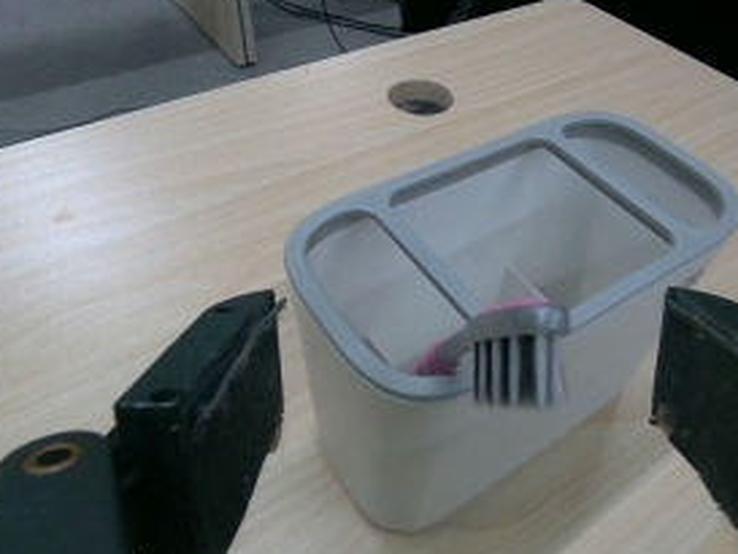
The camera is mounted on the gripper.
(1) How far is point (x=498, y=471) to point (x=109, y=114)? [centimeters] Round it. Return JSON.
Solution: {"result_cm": 163}
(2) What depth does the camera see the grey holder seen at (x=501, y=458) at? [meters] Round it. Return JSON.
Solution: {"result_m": 0.22}
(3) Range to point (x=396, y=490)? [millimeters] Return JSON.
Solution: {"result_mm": 194}
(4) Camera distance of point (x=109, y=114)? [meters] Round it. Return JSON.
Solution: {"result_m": 1.60}
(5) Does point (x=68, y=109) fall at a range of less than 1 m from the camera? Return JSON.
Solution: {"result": false}
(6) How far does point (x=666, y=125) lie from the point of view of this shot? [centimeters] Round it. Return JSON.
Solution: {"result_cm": 42}
